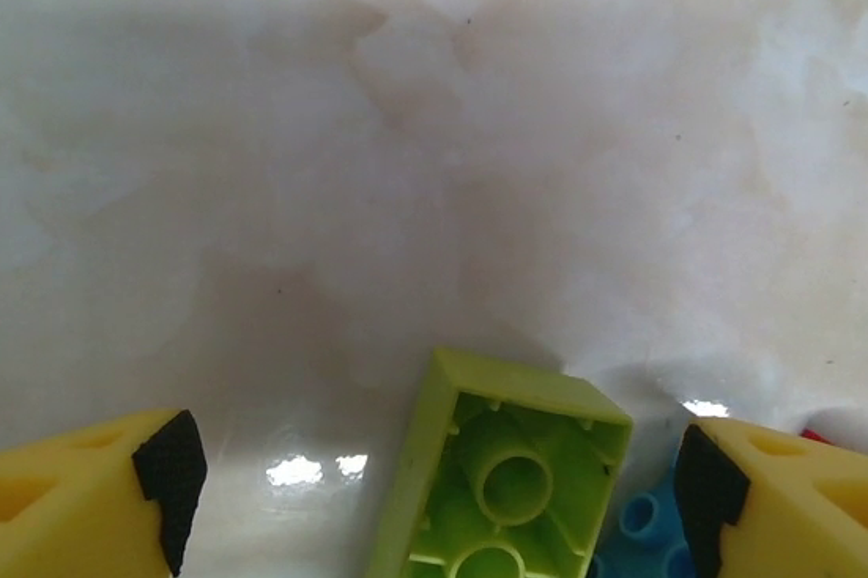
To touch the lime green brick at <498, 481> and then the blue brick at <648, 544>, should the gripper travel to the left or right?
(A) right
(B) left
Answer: A
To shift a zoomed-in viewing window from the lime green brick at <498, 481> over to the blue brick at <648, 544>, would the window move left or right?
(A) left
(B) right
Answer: B
